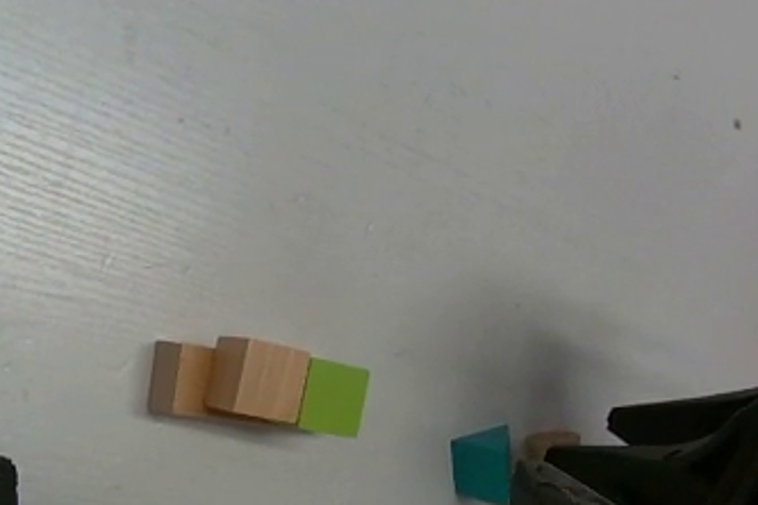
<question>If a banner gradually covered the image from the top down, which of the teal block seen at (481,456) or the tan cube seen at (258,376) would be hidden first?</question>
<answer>the tan cube</answer>
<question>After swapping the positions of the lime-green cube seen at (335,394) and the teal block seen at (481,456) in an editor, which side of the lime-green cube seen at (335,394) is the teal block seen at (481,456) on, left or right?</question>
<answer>left</answer>
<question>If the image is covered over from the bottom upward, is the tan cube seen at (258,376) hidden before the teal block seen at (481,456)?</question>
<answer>no</answer>
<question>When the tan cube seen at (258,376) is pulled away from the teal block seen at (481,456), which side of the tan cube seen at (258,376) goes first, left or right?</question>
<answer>left</answer>
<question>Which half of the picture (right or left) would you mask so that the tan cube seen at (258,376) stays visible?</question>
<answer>right</answer>
